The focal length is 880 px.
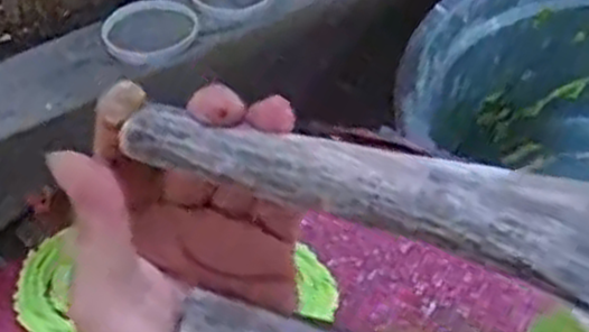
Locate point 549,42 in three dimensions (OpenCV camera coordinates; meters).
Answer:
(0.233, -0.114, 0.806)

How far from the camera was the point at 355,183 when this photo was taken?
0.276 metres

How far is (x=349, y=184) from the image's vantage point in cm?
27.5

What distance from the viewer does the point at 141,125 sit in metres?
0.282

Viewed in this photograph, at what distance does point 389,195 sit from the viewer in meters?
0.274

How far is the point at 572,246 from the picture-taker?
0.866 ft

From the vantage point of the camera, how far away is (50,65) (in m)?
0.792

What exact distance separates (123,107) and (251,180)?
4.8cm

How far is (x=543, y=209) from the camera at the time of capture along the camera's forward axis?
0.895 ft

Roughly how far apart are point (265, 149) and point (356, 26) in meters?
0.613

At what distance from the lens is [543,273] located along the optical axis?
0.863 feet

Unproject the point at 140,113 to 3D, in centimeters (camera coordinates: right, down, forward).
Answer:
(-5.0, -1.7, 28.2)

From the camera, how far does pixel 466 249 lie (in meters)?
0.269

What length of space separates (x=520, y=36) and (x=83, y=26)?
40.7 centimetres

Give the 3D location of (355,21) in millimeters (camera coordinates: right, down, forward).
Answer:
(61, -144, 872)
